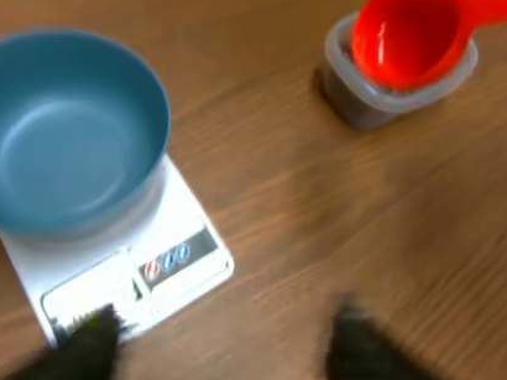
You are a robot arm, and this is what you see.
[request] How far is the blue bowl at column 47, row 128 from the end of the gripper fingers?
[reply] 303mm
[request] to point at the empty orange-red scoop at column 411, row 30 how must the gripper move in left right and up down
[reply] right: 107mm, then up: 46mm
[request] Is the white scale at column 160, row 269 within a radius of 500mm around the gripper fingertips? Yes or no?
[reply] yes
[request] Forward gap along the approach axis between gripper tips and the empty orange-red scoop at column 411, row 30?
[reply] 184mm
